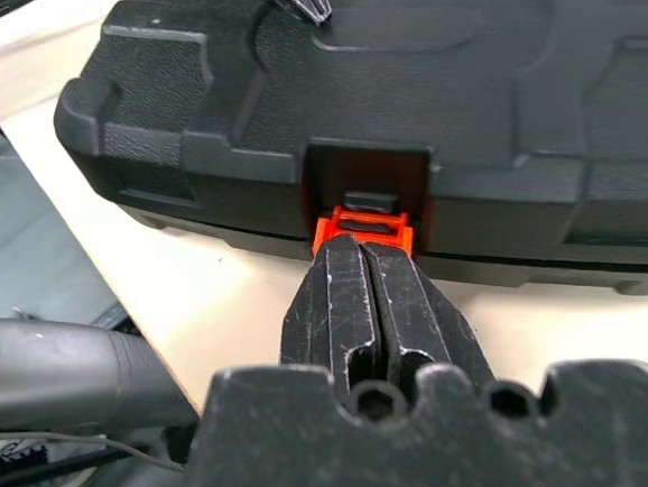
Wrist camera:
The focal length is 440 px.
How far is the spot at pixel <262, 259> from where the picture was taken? 18.3 centimetres
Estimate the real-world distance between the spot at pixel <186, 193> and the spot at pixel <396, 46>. 8.2 centimetres
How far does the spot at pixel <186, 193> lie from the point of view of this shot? 14.6 centimetres
